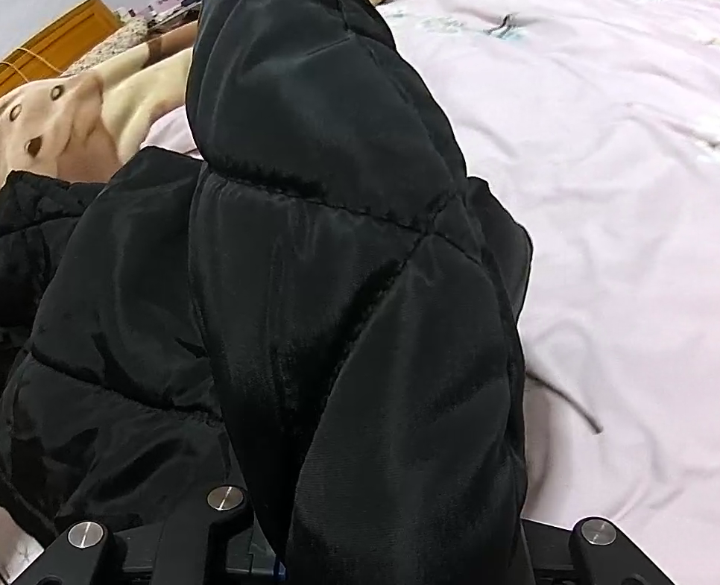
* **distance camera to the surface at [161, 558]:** 58 millimeters
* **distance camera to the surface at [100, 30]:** 1335 millimeters
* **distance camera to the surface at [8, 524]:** 302 millimeters
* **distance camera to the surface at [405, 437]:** 58 millimeters
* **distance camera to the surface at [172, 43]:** 794 millimeters
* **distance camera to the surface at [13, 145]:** 647 millimeters
